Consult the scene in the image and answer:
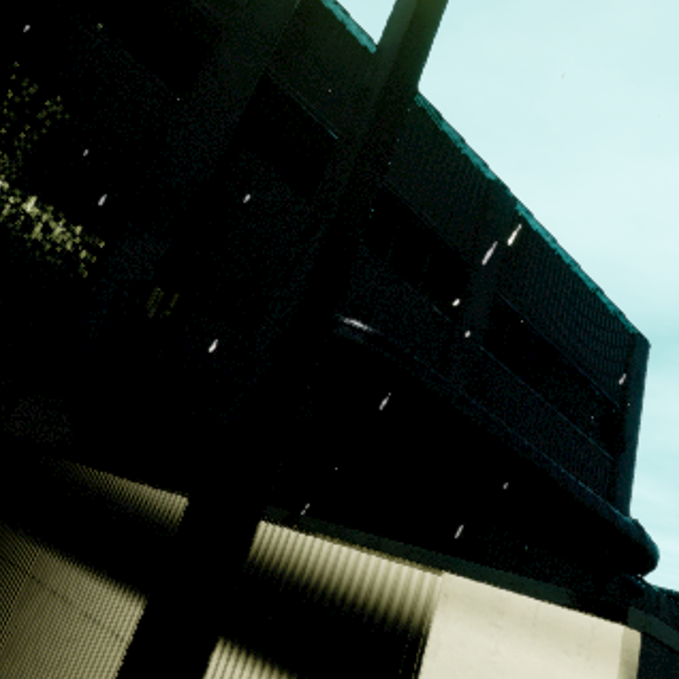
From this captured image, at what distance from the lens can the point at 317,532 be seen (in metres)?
4.46

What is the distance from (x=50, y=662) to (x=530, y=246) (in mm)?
15269

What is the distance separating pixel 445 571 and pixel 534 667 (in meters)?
0.59

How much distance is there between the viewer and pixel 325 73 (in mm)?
13237

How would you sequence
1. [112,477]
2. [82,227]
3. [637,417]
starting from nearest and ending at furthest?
1. [112,477]
2. [82,227]
3. [637,417]

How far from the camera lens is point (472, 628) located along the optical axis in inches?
141

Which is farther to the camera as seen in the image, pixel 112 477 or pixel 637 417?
pixel 637 417

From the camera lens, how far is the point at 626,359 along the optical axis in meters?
21.8

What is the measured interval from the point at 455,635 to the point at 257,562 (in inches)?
72.3

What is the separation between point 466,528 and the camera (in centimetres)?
1603

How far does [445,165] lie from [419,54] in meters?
13.4

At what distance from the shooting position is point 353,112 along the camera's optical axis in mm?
2883

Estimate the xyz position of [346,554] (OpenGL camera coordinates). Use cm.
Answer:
(3, -128, -459)

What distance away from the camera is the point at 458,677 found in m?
3.54

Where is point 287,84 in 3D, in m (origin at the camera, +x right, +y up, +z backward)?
(-1.01, 4.97, -12.52)

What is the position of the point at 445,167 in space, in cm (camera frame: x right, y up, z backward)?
(249, 415, -1591)

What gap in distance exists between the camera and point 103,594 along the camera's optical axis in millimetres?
6108

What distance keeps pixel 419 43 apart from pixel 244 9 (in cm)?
997

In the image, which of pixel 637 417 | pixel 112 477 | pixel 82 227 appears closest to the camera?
pixel 112 477

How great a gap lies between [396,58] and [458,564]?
2.50 metres

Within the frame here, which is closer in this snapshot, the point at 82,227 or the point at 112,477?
the point at 112,477

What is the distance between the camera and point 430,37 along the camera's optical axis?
3.04 metres

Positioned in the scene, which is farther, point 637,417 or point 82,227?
point 637,417
